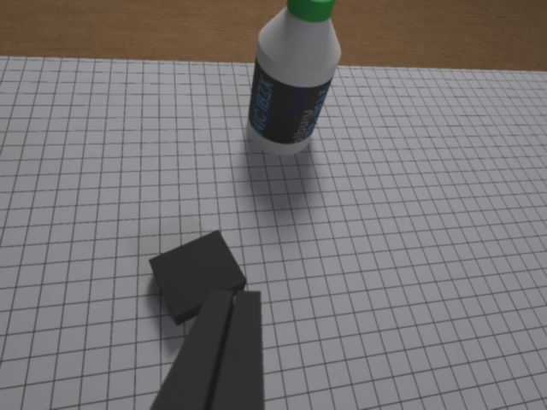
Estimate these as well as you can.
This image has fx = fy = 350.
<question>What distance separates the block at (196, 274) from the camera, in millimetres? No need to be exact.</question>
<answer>220</answer>
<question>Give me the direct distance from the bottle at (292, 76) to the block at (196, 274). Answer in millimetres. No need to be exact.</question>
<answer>146</answer>
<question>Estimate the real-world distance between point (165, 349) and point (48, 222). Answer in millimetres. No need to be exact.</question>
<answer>122</answer>
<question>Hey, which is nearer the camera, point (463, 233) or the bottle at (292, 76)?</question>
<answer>bottle at (292, 76)</answer>
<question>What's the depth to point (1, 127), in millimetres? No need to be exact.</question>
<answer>279</answer>
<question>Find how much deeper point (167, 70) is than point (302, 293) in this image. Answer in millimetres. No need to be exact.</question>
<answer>95</answer>
